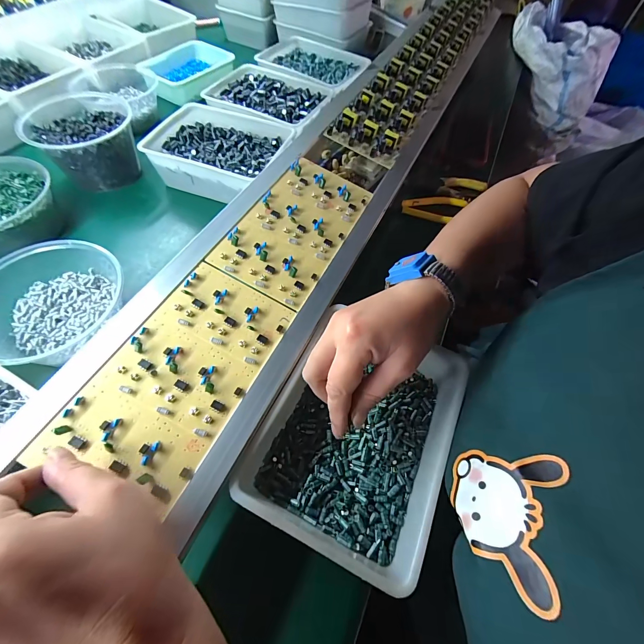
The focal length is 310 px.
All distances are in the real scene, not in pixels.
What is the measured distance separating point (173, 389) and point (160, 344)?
4.3cm

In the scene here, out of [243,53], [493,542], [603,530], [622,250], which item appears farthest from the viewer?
[243,53]

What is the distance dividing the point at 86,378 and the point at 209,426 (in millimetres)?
103

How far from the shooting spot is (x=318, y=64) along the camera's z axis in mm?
659

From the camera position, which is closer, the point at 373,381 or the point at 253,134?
the point at 373,381

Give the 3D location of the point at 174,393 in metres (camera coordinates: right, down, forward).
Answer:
(-0.119, 0.058, 0.248)

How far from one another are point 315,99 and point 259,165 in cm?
20.0

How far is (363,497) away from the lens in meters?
0.261

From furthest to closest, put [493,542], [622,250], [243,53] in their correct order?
[243,53] > [622,250] > [493,542]

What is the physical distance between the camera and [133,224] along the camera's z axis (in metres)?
0.458

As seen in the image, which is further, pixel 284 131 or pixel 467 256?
pixel 284 131

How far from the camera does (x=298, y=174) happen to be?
38.8 centimetres

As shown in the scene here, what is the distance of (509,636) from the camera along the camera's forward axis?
164 millimetres

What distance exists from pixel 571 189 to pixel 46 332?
0.534 metres

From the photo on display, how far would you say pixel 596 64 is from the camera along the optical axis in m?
0.678

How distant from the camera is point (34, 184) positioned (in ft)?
1.391

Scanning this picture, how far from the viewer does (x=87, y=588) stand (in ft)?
0.436

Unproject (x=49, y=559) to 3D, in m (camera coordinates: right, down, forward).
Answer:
(-0.117, 0.102, 0.132)

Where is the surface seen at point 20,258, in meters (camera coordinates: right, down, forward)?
(-0.322, -0.068, 0.328)

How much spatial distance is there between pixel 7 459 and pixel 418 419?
12.63 inches

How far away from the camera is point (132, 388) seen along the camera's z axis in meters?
0.244

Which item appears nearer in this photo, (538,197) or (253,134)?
(538,197)

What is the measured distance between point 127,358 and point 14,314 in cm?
19.7
